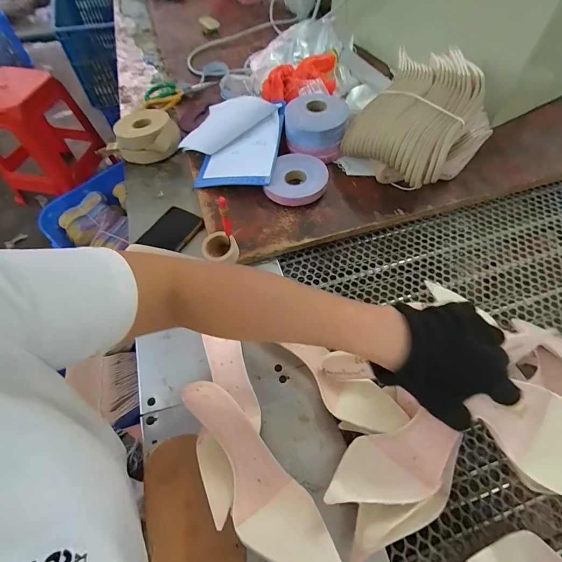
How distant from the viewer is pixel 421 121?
20.26 inches

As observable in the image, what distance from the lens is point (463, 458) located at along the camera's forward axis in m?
0.399

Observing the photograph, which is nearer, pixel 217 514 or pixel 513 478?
pixel 217 514

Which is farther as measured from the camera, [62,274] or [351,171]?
[351,171]

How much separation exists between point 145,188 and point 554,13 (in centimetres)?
73.7

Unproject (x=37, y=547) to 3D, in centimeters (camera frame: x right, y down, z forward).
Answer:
(-12.4, 13.6, 16.3)

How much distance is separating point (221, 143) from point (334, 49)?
364mm

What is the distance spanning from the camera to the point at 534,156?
626 millimetres

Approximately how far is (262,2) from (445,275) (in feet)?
3.251

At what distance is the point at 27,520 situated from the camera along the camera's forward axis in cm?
16.1

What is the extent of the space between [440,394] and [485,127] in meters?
0.545

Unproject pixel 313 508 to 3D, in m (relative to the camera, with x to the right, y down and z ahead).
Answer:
(0.029, 0.205, 0.289)

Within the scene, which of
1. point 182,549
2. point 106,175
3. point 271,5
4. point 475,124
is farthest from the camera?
point 106,175

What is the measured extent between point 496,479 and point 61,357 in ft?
1.573

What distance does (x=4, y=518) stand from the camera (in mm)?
153

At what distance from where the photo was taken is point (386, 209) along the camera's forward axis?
56.3 centimetres

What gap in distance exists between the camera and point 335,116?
1.890ft

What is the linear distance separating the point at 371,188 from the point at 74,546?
0.591 metres

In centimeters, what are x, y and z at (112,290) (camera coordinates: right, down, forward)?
(-12.3, 0.7, 23.4)

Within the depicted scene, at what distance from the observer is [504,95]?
624mm

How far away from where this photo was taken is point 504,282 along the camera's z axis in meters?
0.529

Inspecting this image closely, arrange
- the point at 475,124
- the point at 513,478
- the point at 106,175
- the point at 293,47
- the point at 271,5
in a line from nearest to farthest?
the point at 513,478 → the point at 475,124 → the point at 293,47 → the point at 271,5 → the point at 106,175

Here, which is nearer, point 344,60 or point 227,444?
point 227,444
